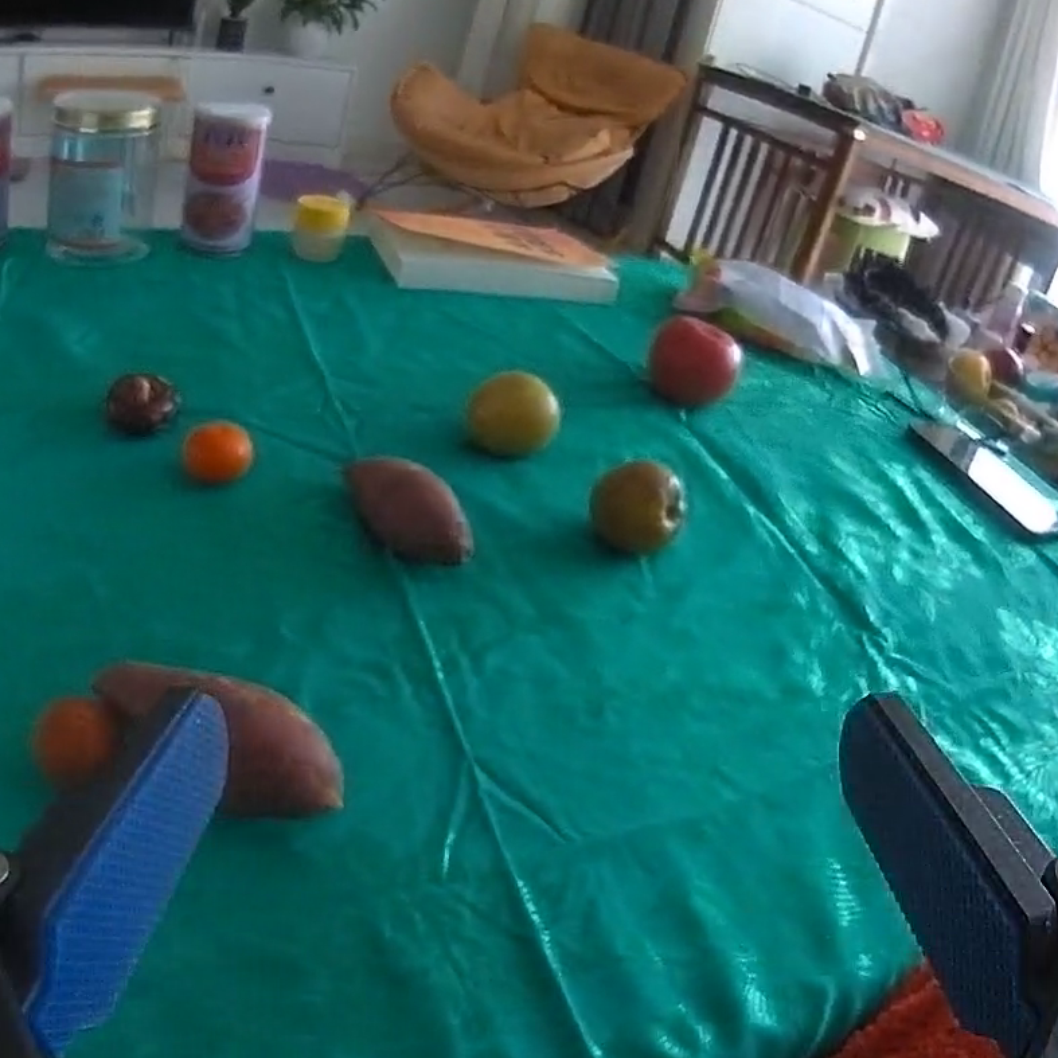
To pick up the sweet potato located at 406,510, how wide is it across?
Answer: My estimate is 43 mm.
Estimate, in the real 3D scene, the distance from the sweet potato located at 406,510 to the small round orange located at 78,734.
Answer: Close to 180 mm.
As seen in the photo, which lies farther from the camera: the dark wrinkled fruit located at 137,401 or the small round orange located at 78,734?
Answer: Probably the dark wrinkled fruit.
